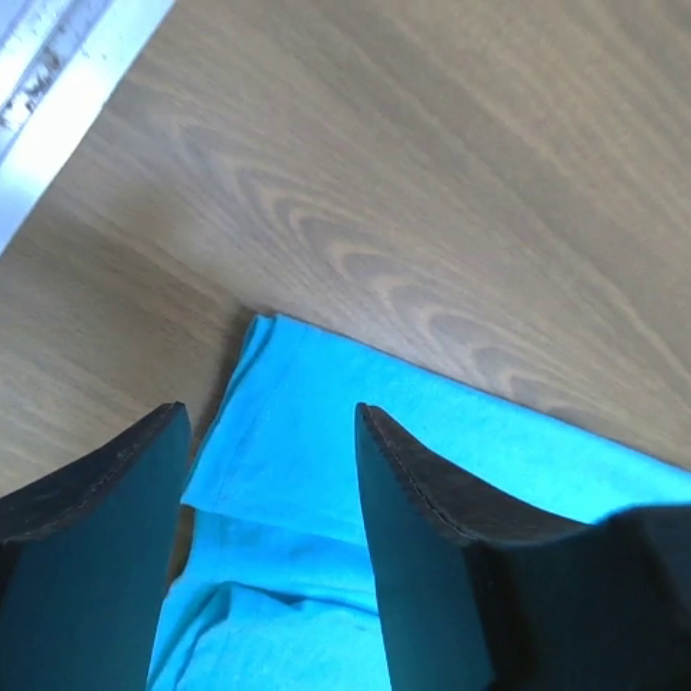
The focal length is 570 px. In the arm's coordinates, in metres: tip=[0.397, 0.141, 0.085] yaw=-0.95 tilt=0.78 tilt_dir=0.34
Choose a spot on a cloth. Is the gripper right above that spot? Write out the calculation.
Cloth: at (268, 608)
Spot straight below the gripper: (233, 374)
Gap right in the image ≈ 0.012 m
Gap up in the image ≈ -0.096 m
Image right, in the arm's axes = (cos(yaw), sin(yaw)) = (cos(-0.95), sin(-0.95)) = (0.582, -0.813)
Image up, in the arm's axes = (-sin(yaw), cos(yaw)) = (0.813, 0.582)
Move = gap right × image right + gap up × image up = 0.012 × (0.582, -0.813) + (-0.096) × (0.813, 0.582) = (-0.071, -0.066) m
New position = tip + move = (0.397, 0.141) + (-0.071, -0.066) = (0.326, 0.075) m
Length of the move = √((-0.071)² + (-0.066)²) = 0.097 m
Lined up (within 0.02 m)? 0.097 ≥ 0.02, so no
